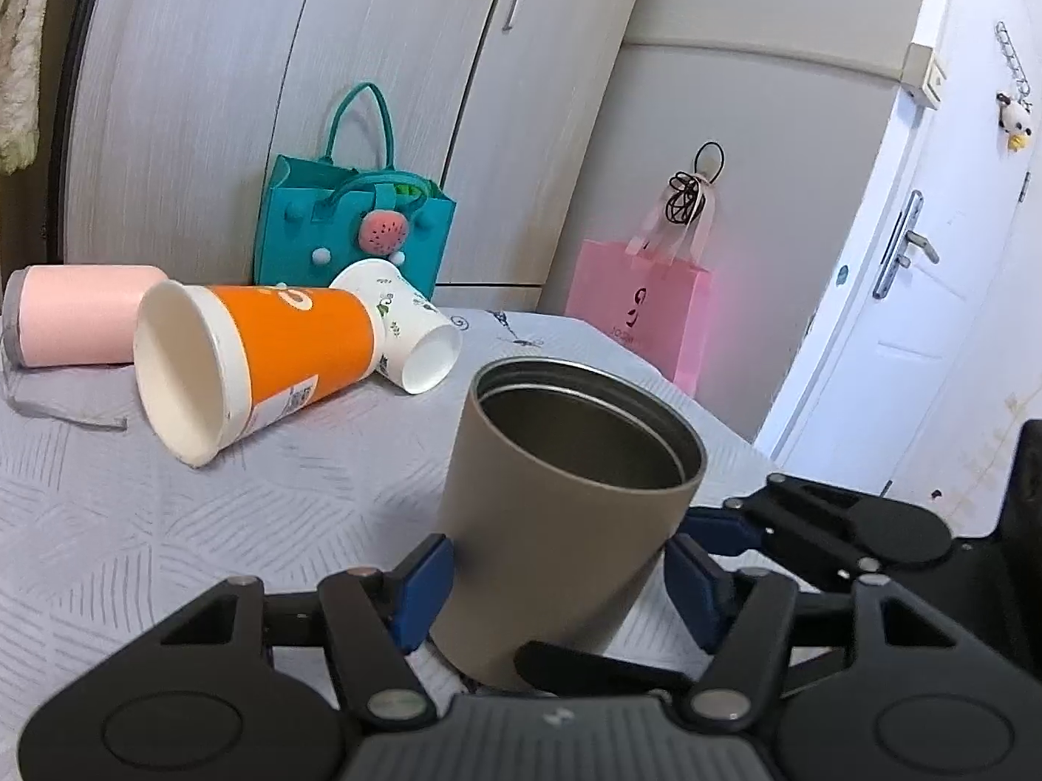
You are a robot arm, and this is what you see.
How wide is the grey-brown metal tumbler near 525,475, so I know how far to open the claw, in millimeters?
About 62 mm

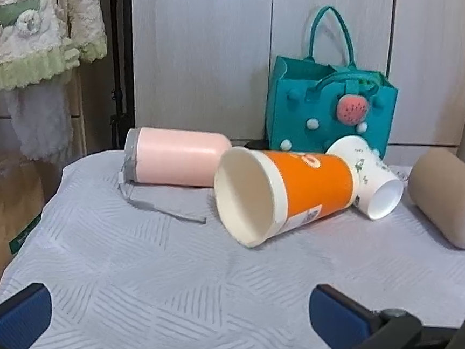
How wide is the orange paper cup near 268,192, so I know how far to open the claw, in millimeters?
About 73 mm

